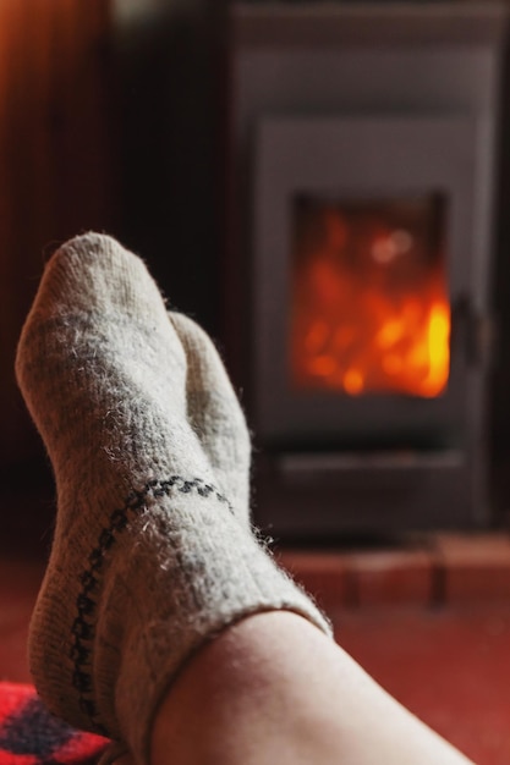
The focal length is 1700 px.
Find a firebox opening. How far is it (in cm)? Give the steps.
Pixel: (371, 296)
Opposite edges: (366, 198), (376, 391)
Apparent span = sqrt((376 - 366)^2 + (391 - 198)^2) = 193 px
Actual span: about 30.4 cm
Distance = focal length * actual span / apparent span = 1700 * 30.4 / 193 = 267.8 cm
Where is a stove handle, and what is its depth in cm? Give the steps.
Pixel: (472, 333)
Opposite edges: (460, 296), (486, 368)
Apparent span = sqrt((486 - 460)^2 + (368 - 296)^2) = 77 px
Actual span: about 11.8 cm
Distance = focal length * actual span / apparent span = 1700 * 11.8 / 77 = 260.5 cm
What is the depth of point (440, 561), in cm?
262.7
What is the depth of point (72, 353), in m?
1.689
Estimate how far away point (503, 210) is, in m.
3.172
